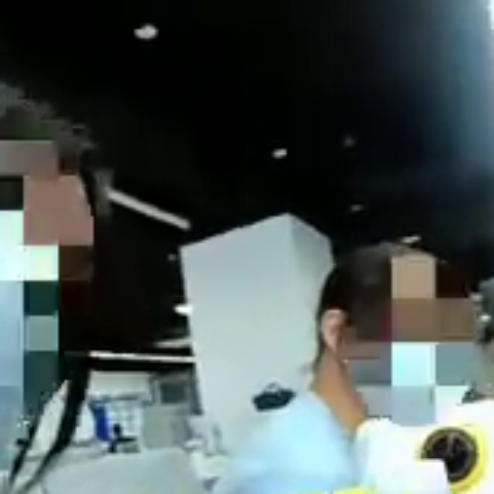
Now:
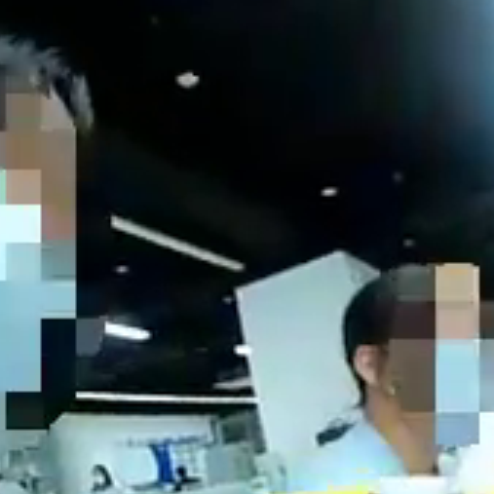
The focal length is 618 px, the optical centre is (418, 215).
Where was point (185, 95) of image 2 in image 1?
[142, 46]
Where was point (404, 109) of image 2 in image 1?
[362, 74]
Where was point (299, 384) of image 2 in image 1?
[242, 348]
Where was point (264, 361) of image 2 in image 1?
[204, 321]
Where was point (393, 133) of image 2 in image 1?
[348, 97]
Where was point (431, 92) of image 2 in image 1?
[390, 58]
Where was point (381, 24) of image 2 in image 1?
out of view
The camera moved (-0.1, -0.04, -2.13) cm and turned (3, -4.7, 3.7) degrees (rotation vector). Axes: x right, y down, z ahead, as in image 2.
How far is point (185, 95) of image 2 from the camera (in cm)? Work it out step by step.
Same point in image 1: (142, 46)
Lens distortion: too large to triangulate
Depth: about 294.9 cm
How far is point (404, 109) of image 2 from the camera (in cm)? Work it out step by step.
Same point in image 1: (362, 74)
Lens distortion: small
With the camera's turn undone = (362, 74) rotated by (-3, 4.7, -3.7) degrees = (405, 110)
Shift in x = 405 - 404 = 1 px, too small to triangulate
Depth: about 348.9 cm
